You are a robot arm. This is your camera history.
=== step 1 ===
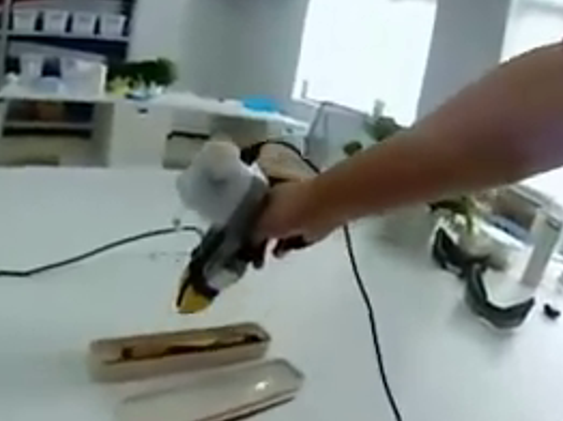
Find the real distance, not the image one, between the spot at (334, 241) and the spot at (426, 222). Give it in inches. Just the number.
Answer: 11.3
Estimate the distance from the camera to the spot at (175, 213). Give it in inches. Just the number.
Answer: 39.9
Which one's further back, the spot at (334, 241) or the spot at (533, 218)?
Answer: spot at (533, 218)
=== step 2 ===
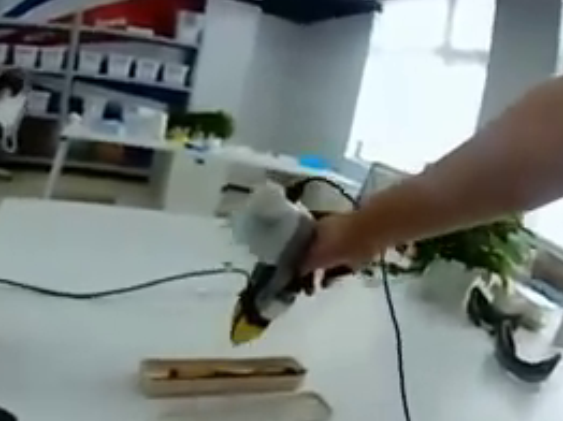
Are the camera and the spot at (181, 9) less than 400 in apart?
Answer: Yes
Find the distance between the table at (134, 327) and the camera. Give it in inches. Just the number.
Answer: 25.6
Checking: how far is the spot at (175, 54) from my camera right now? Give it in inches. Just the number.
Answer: 227.7
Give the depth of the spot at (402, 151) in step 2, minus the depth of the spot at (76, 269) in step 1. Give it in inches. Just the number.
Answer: 144.2
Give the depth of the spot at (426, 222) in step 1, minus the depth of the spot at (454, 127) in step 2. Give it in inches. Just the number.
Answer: -100.6
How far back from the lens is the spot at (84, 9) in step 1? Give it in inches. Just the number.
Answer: 198.5
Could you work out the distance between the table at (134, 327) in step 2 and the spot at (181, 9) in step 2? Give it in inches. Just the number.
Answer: 239.9
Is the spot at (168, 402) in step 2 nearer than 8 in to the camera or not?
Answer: No
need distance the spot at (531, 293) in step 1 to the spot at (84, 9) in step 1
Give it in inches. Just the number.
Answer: 224.9
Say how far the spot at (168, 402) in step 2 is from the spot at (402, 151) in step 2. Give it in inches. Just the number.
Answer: 162.8
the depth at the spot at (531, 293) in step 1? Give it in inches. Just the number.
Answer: 46.6
